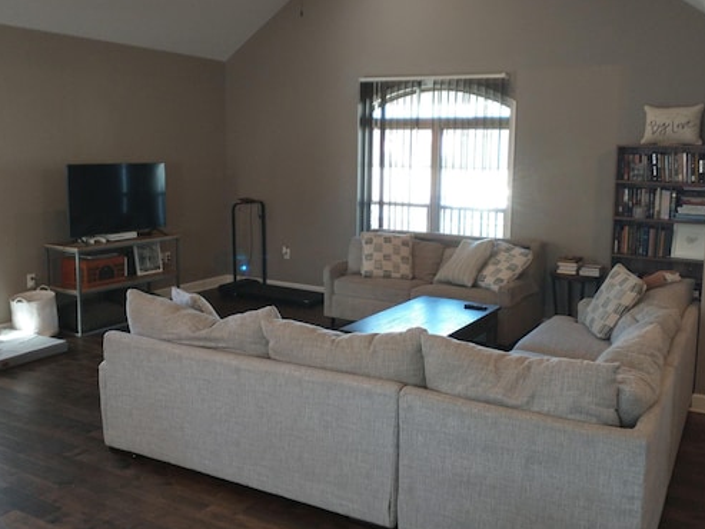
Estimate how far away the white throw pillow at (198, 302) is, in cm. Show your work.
Edge pixels: (170, 297), (219, 315)
Actual size ≈ 28.1 cm
Size in pixels = √((219 - 170)² + (315 - 297)²) = 52 px
Focal length ≈ 710 px
Depth = focal length × actual size / size in pixels = 710 × 28.1 / 52 = 383.7 cm
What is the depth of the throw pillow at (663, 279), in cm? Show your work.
Edge pixels: (644, 284), (678, 273)
Actual size ≈ 24.1 cm
Size in pixels = √((678 - 644)² + (284 - 273)²) = 36 px
Depth = focal length × actual size / size in pixels = 710 × 24.1 / 36 = 475.3 cm
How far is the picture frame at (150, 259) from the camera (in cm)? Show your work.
Edge pixels: (146, 243), (146, 275)
Actual size ≈ 31.6 cm
Size in pixels = 275 - 243 = 32 px
Depth = focal length × actual size / size in pixels = 710 × 31.6 / 32 = 701.1 cm
